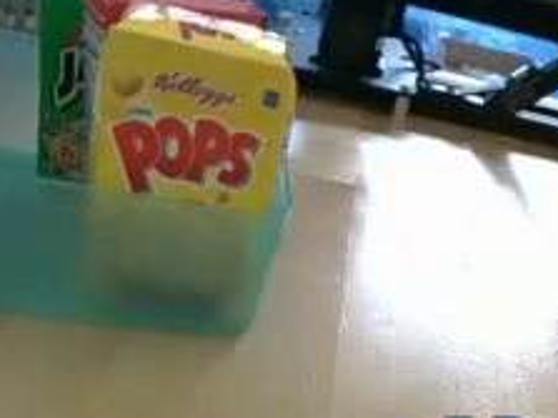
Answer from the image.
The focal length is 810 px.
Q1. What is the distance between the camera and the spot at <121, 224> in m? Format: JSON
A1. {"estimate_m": 0.341}

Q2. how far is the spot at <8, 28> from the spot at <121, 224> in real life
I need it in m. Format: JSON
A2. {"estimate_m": 0.323}

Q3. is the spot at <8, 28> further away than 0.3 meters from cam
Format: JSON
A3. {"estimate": true}

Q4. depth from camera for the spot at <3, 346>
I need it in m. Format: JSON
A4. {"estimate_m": 0.340}

